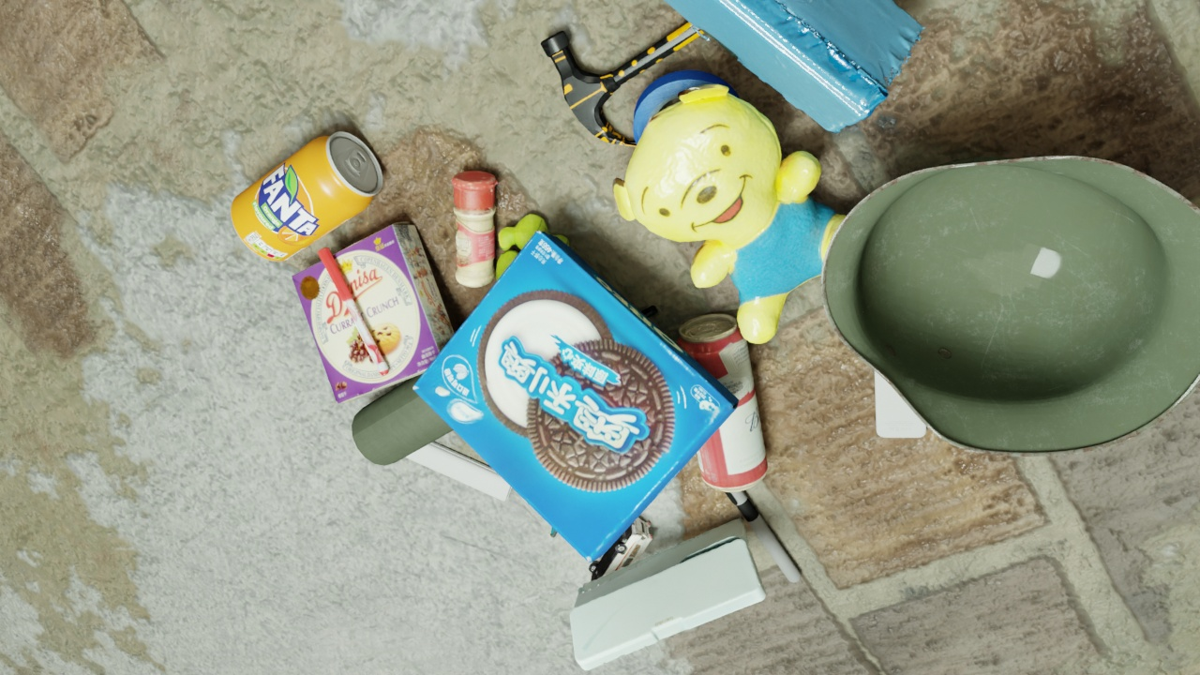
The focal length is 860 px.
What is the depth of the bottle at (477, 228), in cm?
83.2
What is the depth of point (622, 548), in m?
0.948
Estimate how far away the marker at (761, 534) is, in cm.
91.2
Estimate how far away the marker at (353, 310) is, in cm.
85.7
